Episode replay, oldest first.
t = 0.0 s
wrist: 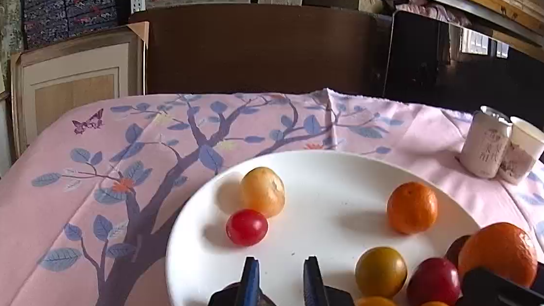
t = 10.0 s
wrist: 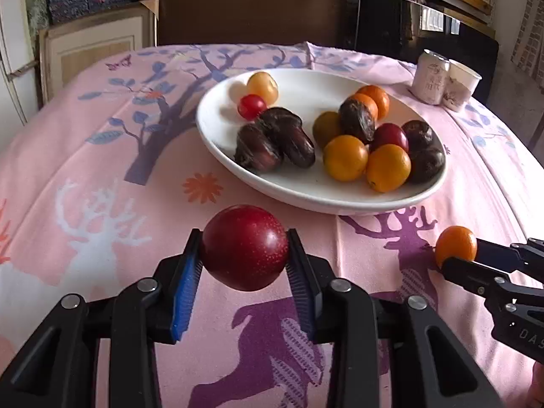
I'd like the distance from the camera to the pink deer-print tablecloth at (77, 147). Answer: around 24.4 cm
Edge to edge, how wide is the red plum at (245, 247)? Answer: around 3.7 cm
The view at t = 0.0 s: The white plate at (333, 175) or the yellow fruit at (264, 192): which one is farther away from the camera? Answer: the white plate
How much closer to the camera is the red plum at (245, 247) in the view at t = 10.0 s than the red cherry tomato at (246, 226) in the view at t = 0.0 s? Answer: 12.2 cm
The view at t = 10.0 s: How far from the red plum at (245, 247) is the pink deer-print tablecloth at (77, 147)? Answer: around 24.1 cm
